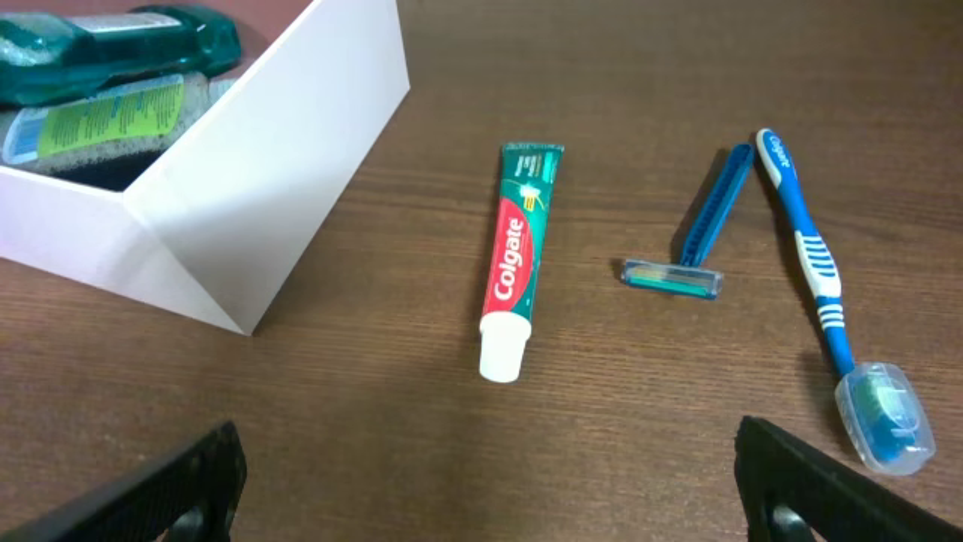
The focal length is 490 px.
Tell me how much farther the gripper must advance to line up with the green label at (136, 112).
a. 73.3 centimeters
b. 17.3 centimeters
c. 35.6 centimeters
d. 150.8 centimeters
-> b
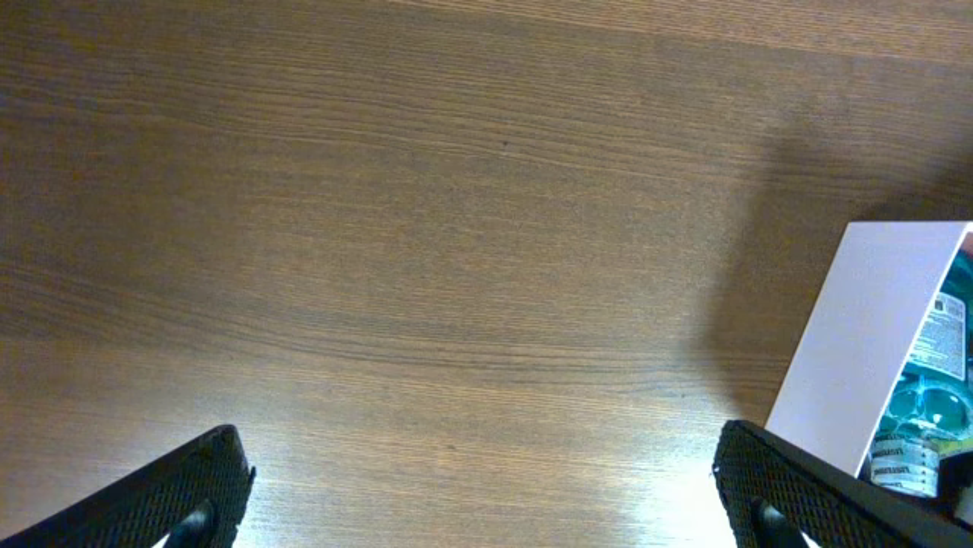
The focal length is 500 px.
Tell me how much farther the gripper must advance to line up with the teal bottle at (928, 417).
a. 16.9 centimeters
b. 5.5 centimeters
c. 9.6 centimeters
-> a
